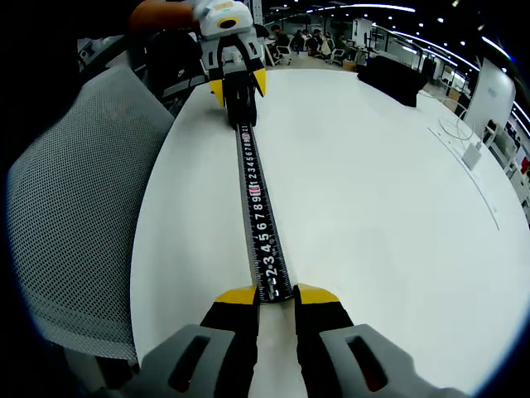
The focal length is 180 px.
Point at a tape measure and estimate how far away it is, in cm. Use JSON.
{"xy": [266, 256], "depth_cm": 13.1}
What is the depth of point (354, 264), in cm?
13.1
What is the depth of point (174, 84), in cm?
79.9
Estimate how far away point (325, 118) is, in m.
0.27
